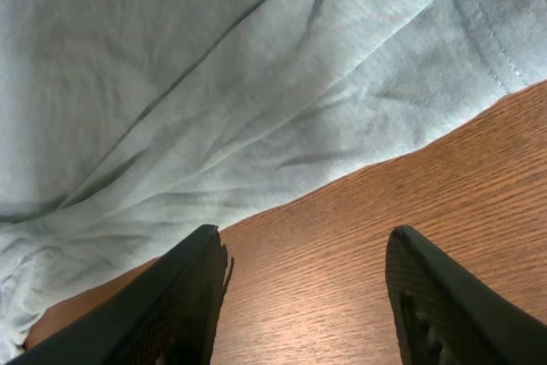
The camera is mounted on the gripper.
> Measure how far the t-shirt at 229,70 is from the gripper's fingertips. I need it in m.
0.128 m
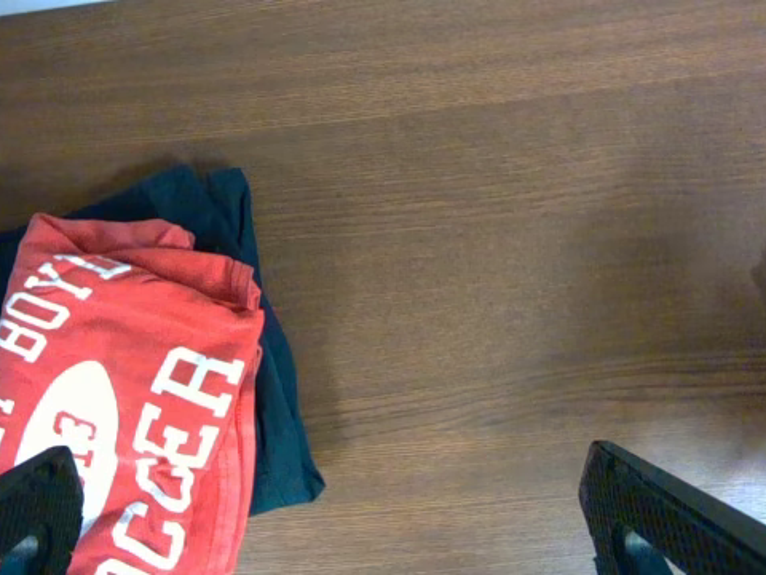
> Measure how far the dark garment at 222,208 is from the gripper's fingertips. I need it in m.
0.362 m
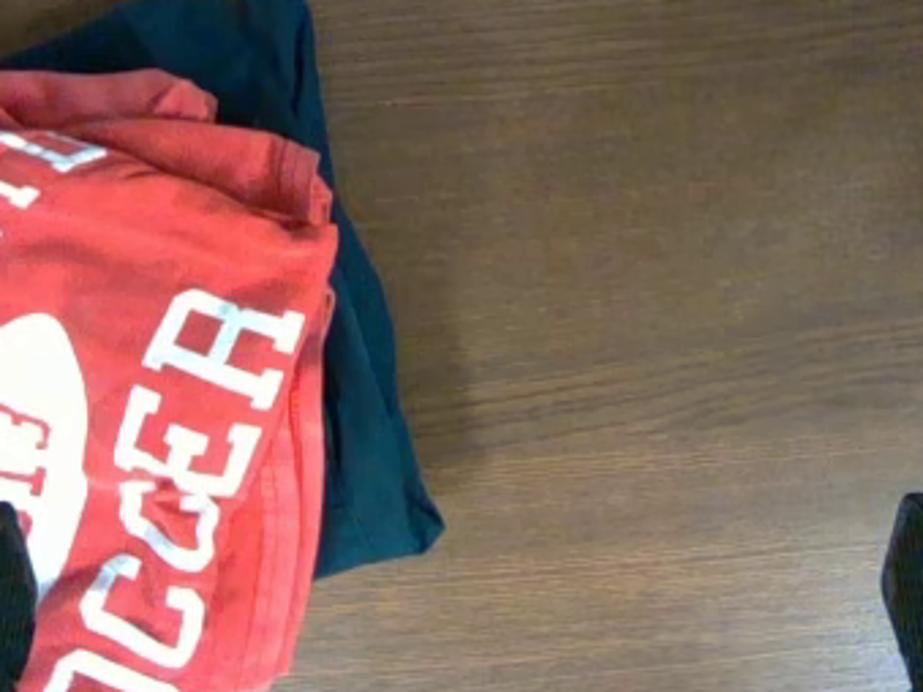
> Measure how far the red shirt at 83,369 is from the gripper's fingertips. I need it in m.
0.270 m
